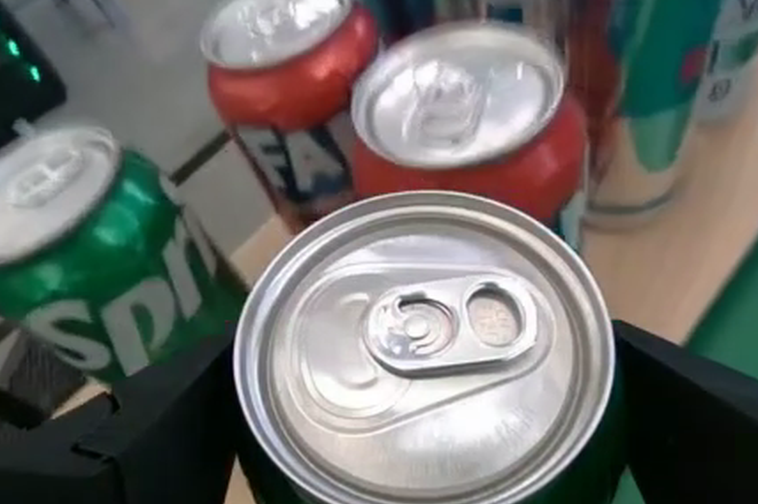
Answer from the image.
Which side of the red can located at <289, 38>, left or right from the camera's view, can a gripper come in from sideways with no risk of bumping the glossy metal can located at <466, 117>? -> Left
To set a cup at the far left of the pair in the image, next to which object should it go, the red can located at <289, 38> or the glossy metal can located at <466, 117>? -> The red can
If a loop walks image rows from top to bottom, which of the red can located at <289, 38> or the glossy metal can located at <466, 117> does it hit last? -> The glossy metal can
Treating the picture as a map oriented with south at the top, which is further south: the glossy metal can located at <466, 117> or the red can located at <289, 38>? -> The red can
